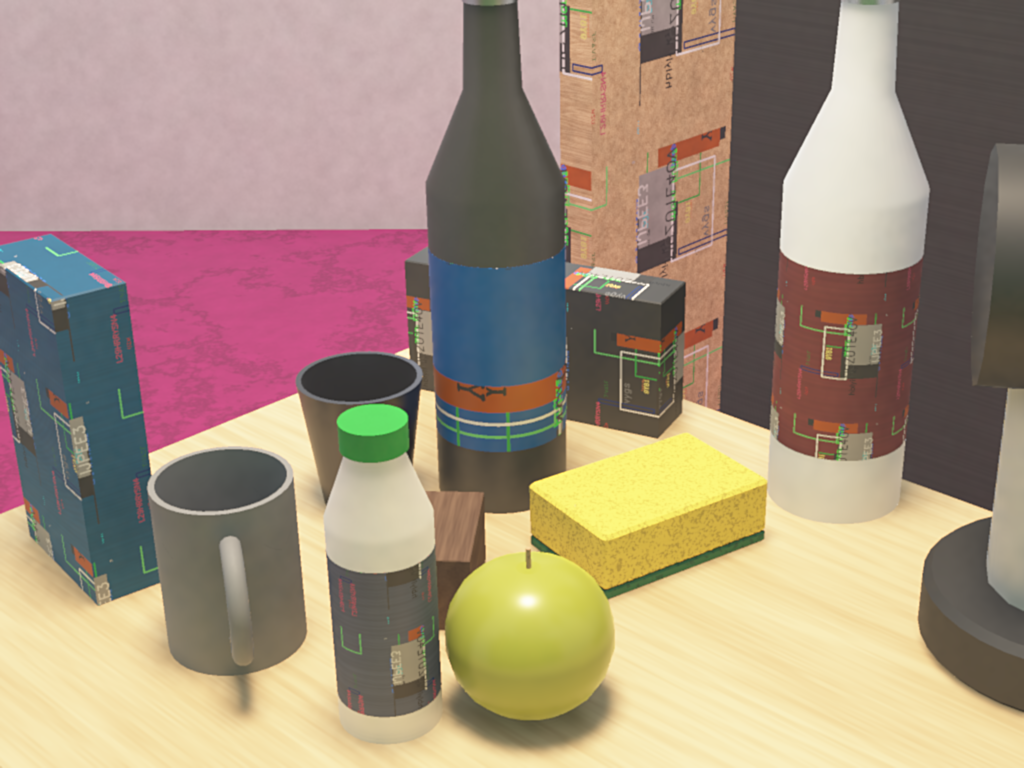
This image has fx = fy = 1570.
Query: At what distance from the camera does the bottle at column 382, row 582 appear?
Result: 67.2 cm
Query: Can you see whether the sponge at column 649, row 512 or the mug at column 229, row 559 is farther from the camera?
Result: the sponge
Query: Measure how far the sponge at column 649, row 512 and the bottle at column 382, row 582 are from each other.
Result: 19.4 cm
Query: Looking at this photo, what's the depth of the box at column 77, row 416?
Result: 77.2 cm
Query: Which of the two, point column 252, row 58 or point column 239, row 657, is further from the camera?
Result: point column 252, row 58
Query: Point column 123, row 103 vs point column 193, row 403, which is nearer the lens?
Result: point column 193, row 403
